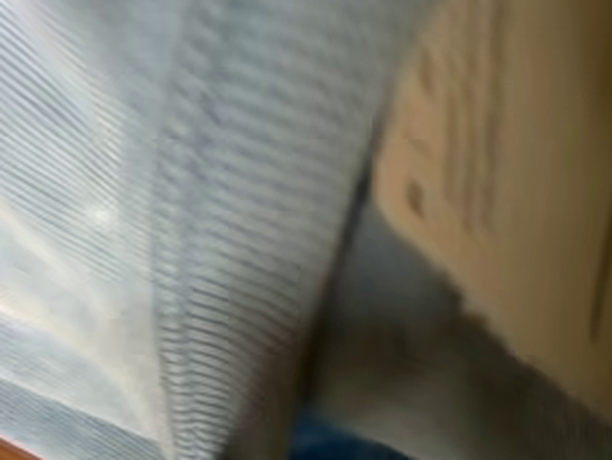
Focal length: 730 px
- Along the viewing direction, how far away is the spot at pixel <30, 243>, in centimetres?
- 13 cm
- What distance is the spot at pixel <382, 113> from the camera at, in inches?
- 3 in
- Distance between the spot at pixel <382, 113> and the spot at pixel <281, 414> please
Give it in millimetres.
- 45 mm
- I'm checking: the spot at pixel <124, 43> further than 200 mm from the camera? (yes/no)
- no
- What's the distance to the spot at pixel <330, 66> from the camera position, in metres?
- 0.08 m
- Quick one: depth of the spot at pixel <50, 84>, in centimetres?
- 11 cm
